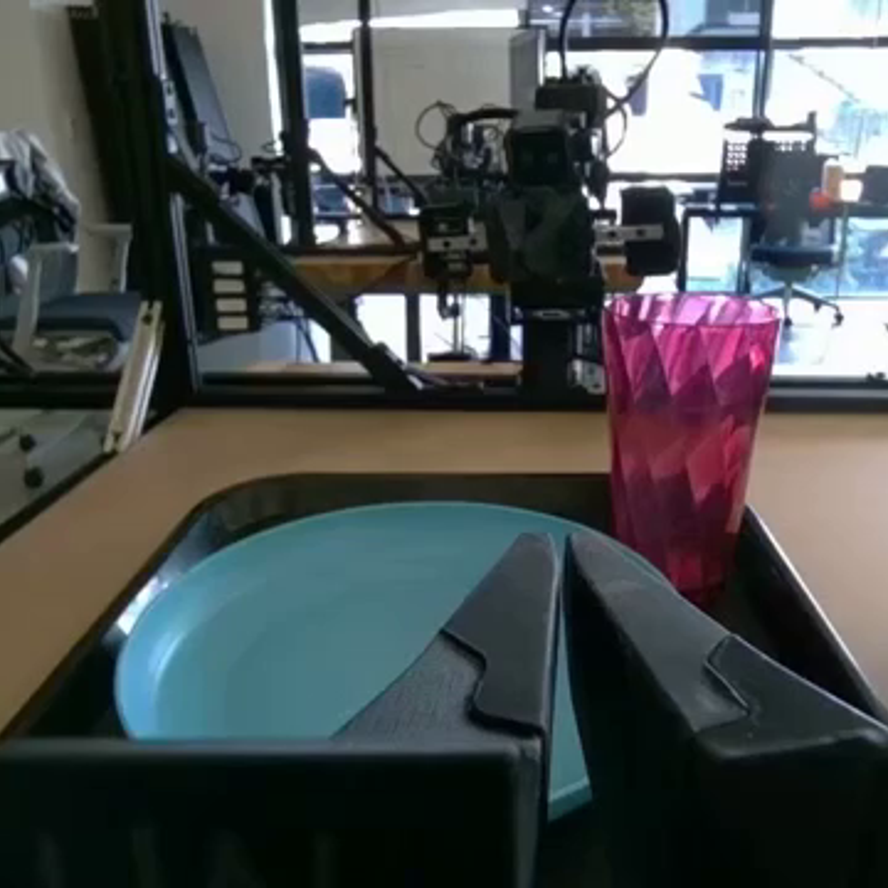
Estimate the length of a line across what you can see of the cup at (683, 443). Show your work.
Real size ≈ 7.1 cm
Endpoints: (613, 430), (751, 457)
Size in pixels = √((751 − 613)² + (457 − 430)²) = 141 px
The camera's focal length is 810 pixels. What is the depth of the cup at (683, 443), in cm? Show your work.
Depth = focal length × real size / size in pixels = 810 × 7.1 / 141 = 40.8 cm
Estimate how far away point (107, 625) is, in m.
0.395
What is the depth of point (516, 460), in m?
0.652
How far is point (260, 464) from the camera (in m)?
0.656
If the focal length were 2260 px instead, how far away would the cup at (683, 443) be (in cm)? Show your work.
Depth = focal length × real size / size in pixels = 2260 × 7.1 / 141 = 113.8 cm
